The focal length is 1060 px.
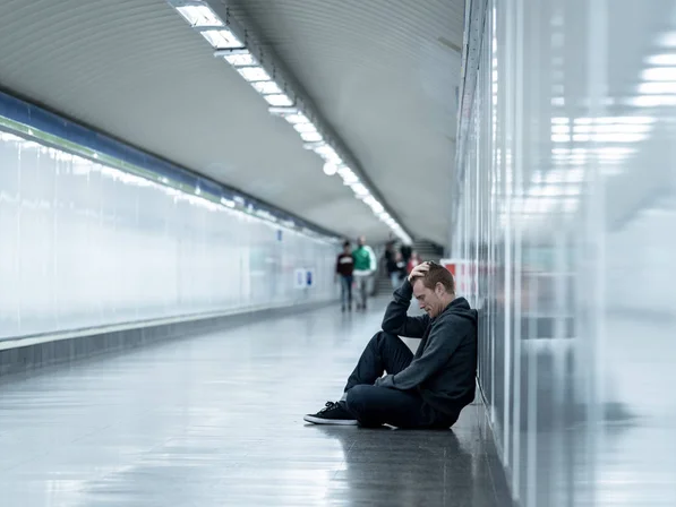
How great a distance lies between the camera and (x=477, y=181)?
30.9ft

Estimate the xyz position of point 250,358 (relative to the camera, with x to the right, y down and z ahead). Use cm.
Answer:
(-117, 141, 1429)

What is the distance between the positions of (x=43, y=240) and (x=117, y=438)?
781 cm

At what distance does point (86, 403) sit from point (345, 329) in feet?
42.7

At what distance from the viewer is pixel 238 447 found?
254 inches

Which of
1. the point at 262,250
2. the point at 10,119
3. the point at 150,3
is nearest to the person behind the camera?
the point at 150,3

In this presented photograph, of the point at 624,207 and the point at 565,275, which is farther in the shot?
the point at 565,275

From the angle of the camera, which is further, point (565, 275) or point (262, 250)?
point (262, 250)

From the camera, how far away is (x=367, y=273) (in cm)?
3219

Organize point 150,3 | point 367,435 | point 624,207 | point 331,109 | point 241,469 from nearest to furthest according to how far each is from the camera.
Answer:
point 624,207
point 241,469
point 367,435
point 150,3
point 331,109

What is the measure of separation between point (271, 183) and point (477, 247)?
63.0 ft

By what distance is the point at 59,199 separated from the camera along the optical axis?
1478 centimetres

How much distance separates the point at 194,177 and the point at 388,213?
1856 cm

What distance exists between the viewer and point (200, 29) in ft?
33.8

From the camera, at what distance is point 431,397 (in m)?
6.95

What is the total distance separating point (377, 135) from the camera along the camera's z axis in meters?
20.1

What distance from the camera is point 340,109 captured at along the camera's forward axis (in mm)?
17500

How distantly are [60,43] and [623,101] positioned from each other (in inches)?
393

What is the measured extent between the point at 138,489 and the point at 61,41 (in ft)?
23.6

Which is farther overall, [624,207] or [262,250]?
[262,250]

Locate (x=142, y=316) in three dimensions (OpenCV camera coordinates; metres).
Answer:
(-3.54, 1.14, 19.19)

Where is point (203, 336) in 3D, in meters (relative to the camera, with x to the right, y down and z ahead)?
(-2.65, 1.64, 20.88)

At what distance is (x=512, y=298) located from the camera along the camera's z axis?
4.78 metres
